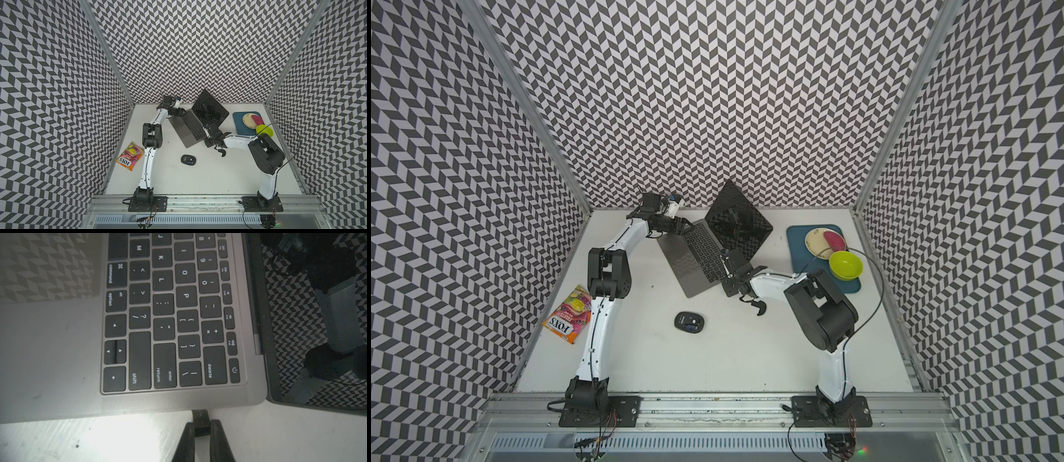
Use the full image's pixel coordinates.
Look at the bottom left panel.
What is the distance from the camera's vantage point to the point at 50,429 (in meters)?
0.096

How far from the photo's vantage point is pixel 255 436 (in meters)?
0.096

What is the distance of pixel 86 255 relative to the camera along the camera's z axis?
0.322 feet

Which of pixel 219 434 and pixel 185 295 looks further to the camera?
pixel 185 295

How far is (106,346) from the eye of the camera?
93 mm

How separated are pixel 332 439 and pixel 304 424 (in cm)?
2.4

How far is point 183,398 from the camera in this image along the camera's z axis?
92 millimetres

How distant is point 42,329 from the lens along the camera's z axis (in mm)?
94

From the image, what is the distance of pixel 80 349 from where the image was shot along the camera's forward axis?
0.093m

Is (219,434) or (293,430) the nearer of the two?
(219,434)

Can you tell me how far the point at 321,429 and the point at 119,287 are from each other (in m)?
0.185

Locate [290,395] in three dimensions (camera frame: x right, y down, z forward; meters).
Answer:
(0.080, 0.033, 0.100)

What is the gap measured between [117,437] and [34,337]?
0.092 m

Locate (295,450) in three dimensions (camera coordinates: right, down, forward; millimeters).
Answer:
(81, 70, 96)

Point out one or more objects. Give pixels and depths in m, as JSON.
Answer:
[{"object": "laptop", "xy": [59, 352], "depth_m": 0.093}, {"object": "wireless mouse receiver", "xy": [200, 418], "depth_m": 0.096}]

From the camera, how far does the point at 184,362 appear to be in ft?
0.301

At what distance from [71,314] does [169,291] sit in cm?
7.5
